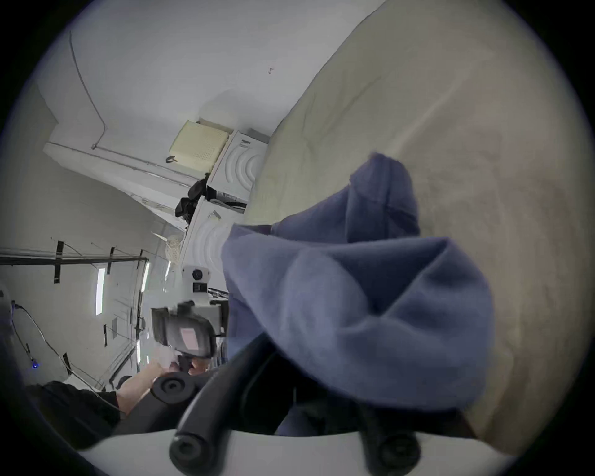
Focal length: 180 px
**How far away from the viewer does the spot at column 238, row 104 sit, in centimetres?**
108

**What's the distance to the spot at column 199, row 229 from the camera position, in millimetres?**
1060

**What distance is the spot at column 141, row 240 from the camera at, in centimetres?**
355

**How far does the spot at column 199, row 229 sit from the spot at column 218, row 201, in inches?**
10

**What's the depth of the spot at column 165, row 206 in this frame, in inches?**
94

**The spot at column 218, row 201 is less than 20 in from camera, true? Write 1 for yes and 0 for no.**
0

